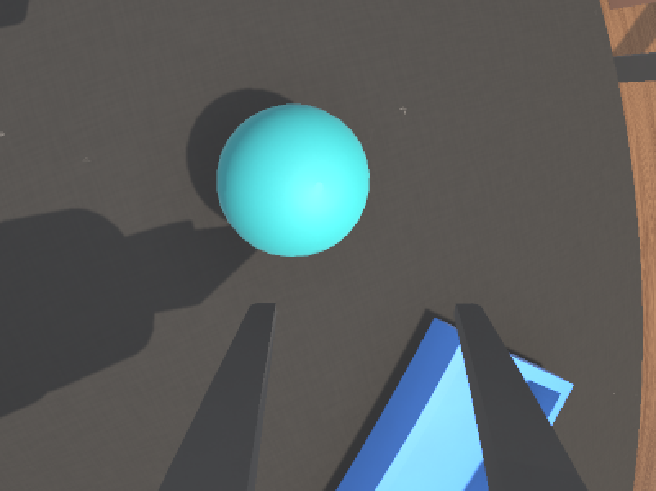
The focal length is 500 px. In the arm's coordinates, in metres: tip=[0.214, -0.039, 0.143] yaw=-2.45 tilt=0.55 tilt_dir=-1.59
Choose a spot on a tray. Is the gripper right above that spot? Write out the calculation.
Tray: at (435, 473)
Going straight down, the gripper lands at: (291, 255)
Gap right in the image ≈ 0.086 m
Gap up in the image ≈ -0.142 m
Image right, in the arm's axes = (cos(yaw), sin(yaw)) = (cos(-2.45), sin(-2.45)) = (-0.770, -0.638)
Image up, in the arm's axes = (-sin(yaw), cos(yaw)) = (0.638, -0.770)
Move = gap right × image right + gap up × image up = 0.086 × (-0.770, -0.638) + (-0.142) × (0.638, -0.770) = (-0.157, 0.054) m
New position = tip + move = (0.214, -0.039) + (-0.157, 0.054) = (0.057, 0.015) m
Length of the move = √((-0.157)² + 0.054²) = 0.166 m
Lined up (within 0.02 m)? 0.166 ≥ 0.02, so no
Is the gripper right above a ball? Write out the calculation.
Ball: at (293, 180)
Going straight down, the gripper lands at: (291, 255)
Gap right in the image ≈ -0.016 m
Gap up in the image ≈ 0.037 m
Image right, in the arm's axes = (cos(yaw), sin(yaw)) = (cos(-2.45), sin(-2.45)) = (-0.770, -0.638)
Image up, in the arm's axes = (-sin(yaw), cos(yaw)) = (0.638, -0.770)
Move = gap right × image right + gap up × image up = -0.016 × (-0.770, -0.638) + 0.037 × (0.638, -0.770) = (0.036, -0.018) m
New position = tip + move = (0.214, -0.039) + (0.036, -0.018) = (0.250, -0.057) m
Length of the move = √(0.036² + (-0.018)²) = 0.040 m
Lined up (within 0.02 m)? 0.040 ≥ 0.02, so no
